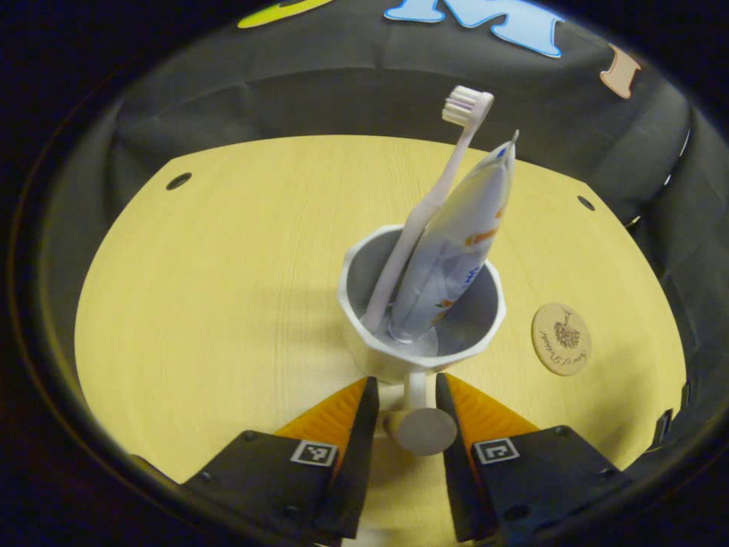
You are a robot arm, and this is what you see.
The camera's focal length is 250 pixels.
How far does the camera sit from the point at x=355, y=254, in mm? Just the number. 105
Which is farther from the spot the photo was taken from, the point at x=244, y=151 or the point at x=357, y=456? point at x=244, y=151
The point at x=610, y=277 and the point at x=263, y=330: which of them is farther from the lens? point at x=610, y=277
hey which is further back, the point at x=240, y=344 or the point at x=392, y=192 point at x=392, y=192
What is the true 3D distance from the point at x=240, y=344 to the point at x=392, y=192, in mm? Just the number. 260
